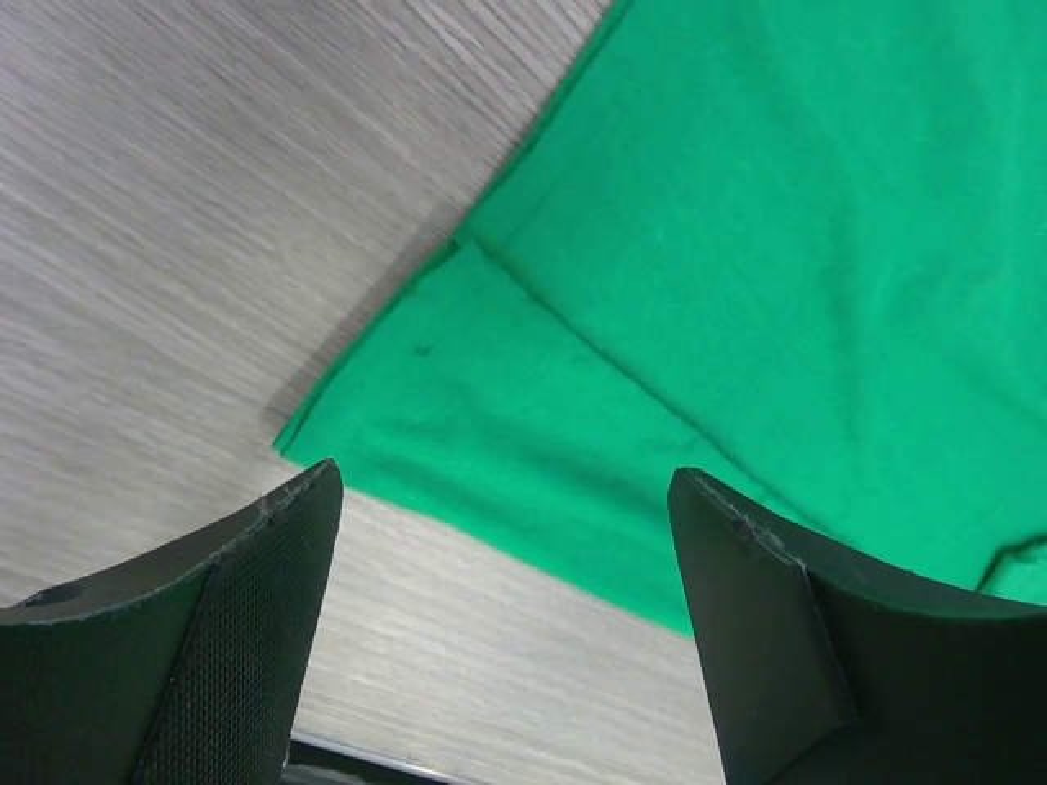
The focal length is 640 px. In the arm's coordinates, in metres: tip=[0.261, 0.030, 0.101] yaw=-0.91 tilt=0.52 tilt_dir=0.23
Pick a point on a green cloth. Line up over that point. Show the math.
Green cloth: pixel (754, 260)
Spot straight below the gripper: (454, 352)
Error right in the picture ≈ 0.114 m
Error up in the picture ≈ 0.028 m
Picture right, in the arm's axes = (cos(yaw), sin(yaw)) = (cos(-0.91), sin(-0.91)) = (0.614, -0.790)
Picture up, in the arm's axes = (-sin(yaw), cos(yaw)) = (0.790, 0.614)
Move = error right × picture right + error up × picture up = 0.114 × (0.614, -0.790) + 0.028 × (0.790, 0.614) = (0.092, -0.073) m
Target = tip + move = (0.261, 0.030) + (0.092, -0.073) = (0.353, -0.043) m
Length of the move = √(0.092² + (-0.073)²) = 0.117 m
Lined up before moving (within 0.02 m)? 0.117 ≥ 0.02, so no
